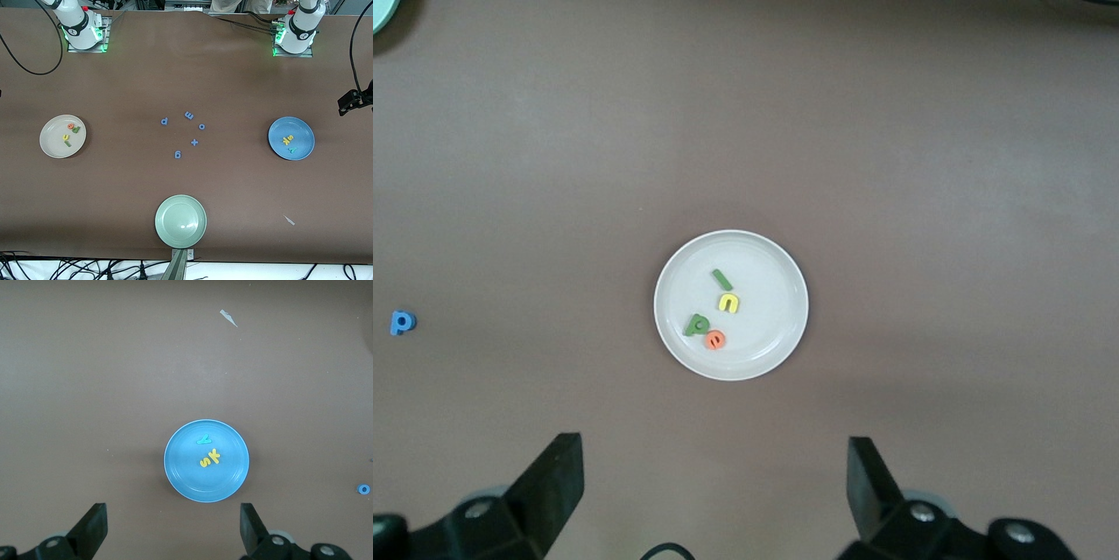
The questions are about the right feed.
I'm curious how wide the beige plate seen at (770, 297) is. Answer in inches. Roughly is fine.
8 inches
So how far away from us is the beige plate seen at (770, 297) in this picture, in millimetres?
601 millimetres
